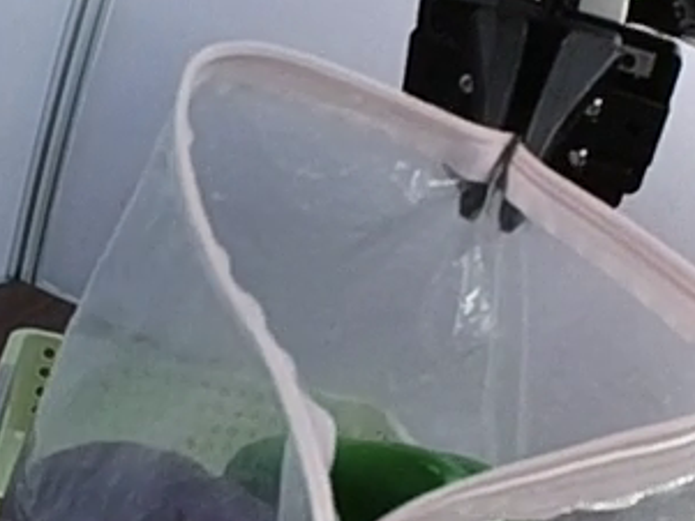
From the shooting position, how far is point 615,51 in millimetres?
253

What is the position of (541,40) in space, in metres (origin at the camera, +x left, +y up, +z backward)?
(-0.068, 0.077, -0.261)

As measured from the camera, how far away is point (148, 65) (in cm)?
83.0

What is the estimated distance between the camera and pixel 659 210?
74.1 centimetres

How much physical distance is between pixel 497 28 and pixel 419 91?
4.8 centimetres

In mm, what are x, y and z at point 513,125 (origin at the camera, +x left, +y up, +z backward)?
(-57, 46, -259)

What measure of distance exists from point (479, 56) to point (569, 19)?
0.040 metres

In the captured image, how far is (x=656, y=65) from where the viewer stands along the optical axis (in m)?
0.268

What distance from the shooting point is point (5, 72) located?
2.410 ft

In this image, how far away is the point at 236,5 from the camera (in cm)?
80.0

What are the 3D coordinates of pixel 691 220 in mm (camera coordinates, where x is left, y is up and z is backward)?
(-348, 42, -735)

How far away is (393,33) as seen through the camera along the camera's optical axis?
766 mm

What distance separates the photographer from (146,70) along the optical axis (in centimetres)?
83.2

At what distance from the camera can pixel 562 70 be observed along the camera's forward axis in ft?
0.813

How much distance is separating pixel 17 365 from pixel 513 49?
0.393 meters
